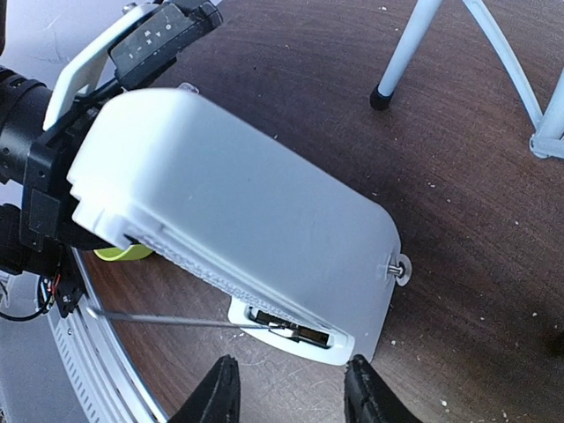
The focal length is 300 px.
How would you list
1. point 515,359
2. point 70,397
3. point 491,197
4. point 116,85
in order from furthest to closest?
point 70,397, point 491,197, point 515,359, point 116,85

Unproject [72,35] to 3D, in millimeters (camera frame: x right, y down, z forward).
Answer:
(-385, -313, 378)

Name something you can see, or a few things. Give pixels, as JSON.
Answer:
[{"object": "thin pendulum rod", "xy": [167, 319]}]

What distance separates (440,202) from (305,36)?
0.278 m

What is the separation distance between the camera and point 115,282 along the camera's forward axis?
31.7cm

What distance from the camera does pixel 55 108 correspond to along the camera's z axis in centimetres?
10.0

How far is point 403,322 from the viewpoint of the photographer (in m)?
0.193

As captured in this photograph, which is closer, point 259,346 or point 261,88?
point 259,346

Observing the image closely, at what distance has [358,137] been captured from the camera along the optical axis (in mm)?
262

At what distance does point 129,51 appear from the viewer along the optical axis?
0.333 feet

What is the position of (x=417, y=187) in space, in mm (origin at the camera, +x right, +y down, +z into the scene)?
(105, -18, 225)

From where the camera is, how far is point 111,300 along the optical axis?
310 millimetres

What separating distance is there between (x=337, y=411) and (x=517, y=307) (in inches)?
5.95

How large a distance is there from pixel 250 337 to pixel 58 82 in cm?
22.1

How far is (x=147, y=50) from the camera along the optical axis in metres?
0.103

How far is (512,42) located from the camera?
0.231m

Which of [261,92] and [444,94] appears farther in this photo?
[261,92]

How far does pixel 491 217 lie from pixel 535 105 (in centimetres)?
9.2
